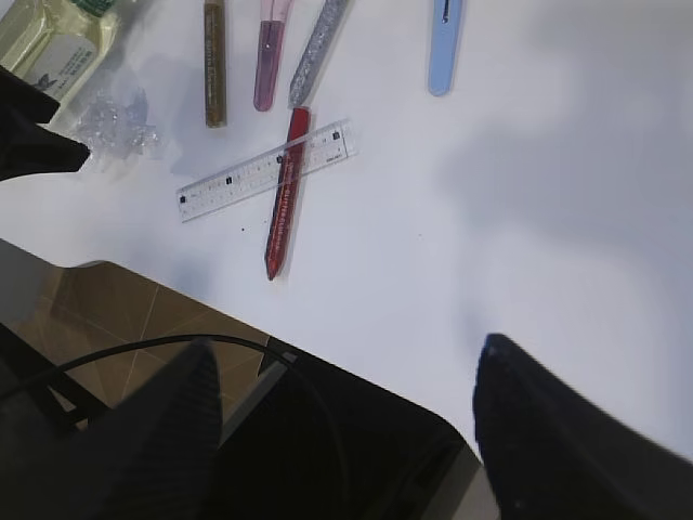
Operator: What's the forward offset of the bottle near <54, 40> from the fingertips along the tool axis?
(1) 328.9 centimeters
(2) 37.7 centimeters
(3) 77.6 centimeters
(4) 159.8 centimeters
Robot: 2
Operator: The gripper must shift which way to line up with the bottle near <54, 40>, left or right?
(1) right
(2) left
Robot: 2
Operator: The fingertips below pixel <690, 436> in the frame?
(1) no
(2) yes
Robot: 1
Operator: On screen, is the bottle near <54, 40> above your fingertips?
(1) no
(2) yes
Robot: 2
